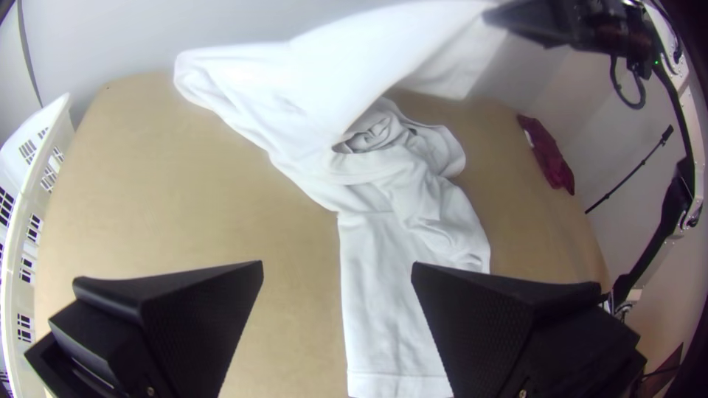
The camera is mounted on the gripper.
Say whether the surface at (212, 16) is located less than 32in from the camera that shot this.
Yep.
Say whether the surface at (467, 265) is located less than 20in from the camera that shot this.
Yep.
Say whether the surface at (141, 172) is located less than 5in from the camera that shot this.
Nope.
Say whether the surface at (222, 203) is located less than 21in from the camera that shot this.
Yep.
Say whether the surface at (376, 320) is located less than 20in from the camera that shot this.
Yep.
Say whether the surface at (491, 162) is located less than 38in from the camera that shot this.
Yep.
